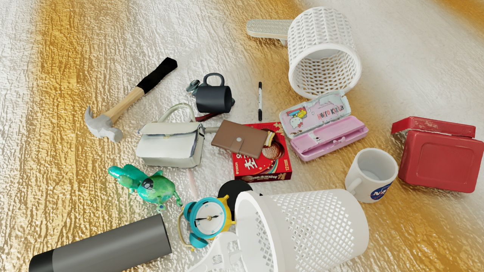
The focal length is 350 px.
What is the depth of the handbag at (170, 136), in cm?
84.1
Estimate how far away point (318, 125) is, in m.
0.857
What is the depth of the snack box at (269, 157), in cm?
85.0
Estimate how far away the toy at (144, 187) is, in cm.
76.3
